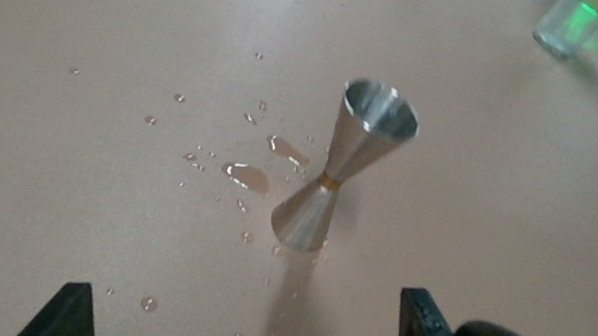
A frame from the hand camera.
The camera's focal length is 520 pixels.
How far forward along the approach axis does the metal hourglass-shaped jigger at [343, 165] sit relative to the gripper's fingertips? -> The metal hourglass-shaped jigger at [343, 165] is 15.5 cm ahead.
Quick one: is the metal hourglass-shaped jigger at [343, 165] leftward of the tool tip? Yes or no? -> No.
